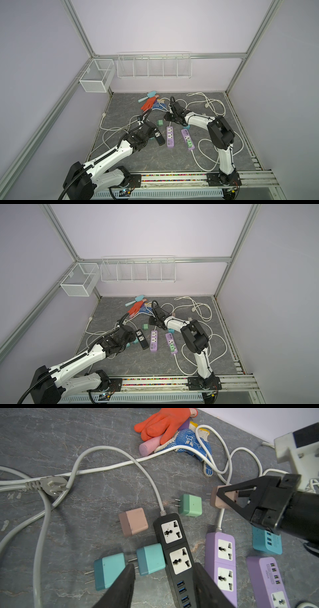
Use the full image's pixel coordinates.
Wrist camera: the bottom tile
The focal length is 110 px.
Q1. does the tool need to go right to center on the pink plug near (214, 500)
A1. Yes

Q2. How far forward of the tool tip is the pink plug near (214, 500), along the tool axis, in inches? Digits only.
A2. 6.3

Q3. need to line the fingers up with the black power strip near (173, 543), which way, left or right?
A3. right

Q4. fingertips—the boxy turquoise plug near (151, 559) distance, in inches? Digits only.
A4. 4.2

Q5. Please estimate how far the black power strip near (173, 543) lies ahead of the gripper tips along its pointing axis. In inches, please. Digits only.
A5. 3.8

